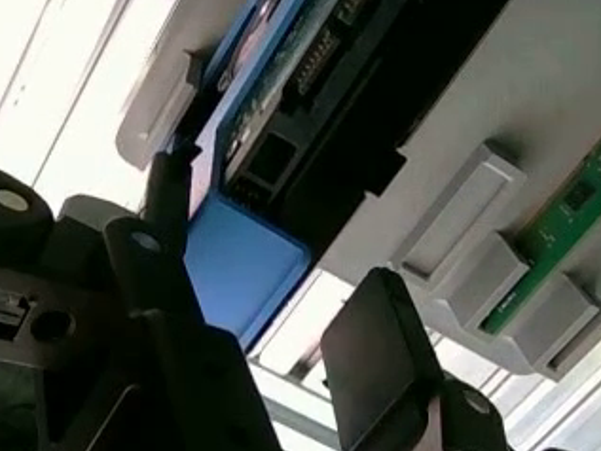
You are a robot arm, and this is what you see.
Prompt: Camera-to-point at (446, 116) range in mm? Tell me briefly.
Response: The point at (446, 116) sits about 283mm away.

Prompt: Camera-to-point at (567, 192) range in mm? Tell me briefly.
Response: The point at (567, 192) sits about 296mm away.

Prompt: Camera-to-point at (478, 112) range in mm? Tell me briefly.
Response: The point at (478, 112) sits about 284mm away.

